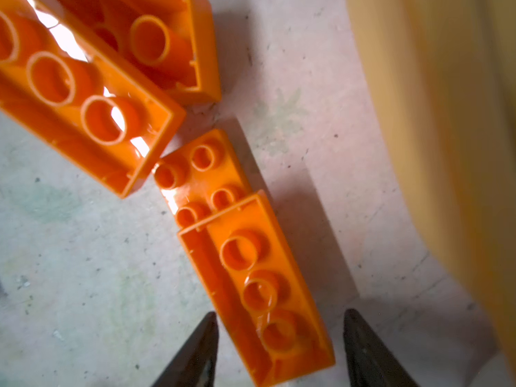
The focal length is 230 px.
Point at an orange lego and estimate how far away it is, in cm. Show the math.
Location: (19, 49)
Edge pixels: (14, 119), (84, 24)
Apparent size = √((84 − 14)² + (119 − 24)²) = 118 px
Physical size ≈ 3.2 cm
Distance from the camera = focal length × physical size / apparent size = 230 × 3.2 / 118 = 6.2 cm
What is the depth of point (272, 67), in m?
0.090
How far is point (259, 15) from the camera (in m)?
0.087
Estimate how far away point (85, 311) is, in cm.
11.8
